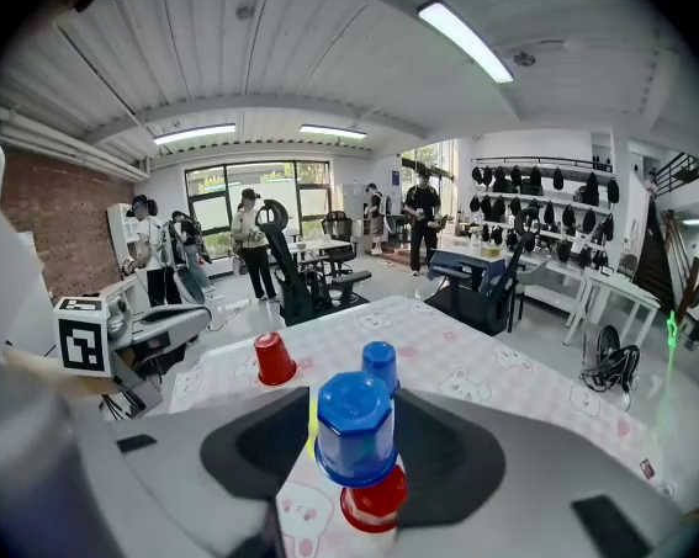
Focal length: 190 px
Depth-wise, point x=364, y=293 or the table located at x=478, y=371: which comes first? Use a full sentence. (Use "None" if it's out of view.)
Weighing point x=364, y=293 against the table located at x=478, y=371 for camera distance, the nearer is the table located at x=478, y=371.
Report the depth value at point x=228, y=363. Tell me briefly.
Point x=228, y=363 sits 0.33m from the camera.
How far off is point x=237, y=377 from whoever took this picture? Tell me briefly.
The range from the camera to point x=237, y=377 is 0.29m.
